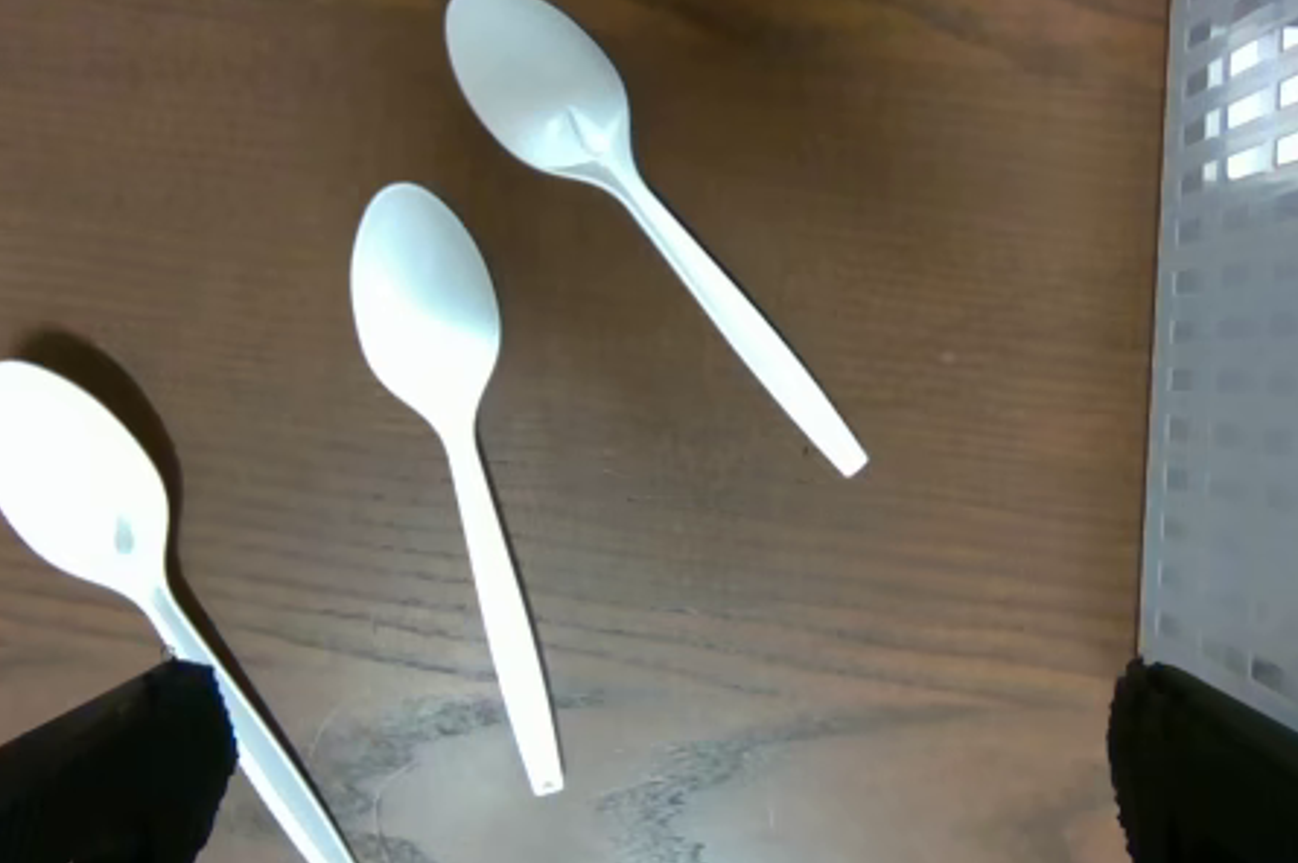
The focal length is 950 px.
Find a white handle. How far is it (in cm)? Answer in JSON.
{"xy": [491, 567], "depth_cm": 25.6}
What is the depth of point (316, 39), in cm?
25.0
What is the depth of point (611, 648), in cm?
25.9
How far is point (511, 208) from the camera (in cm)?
25.5
